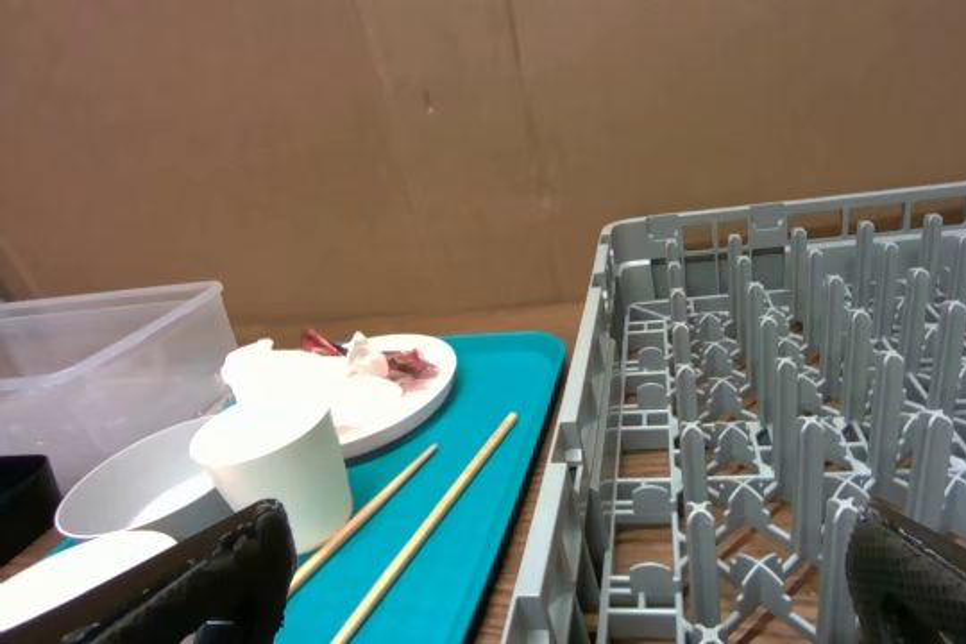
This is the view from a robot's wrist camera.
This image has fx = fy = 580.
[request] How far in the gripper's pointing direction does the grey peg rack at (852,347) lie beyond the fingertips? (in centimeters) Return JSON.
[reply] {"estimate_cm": 24.3}
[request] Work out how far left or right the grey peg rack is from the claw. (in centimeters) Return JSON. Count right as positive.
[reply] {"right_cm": 17.2}
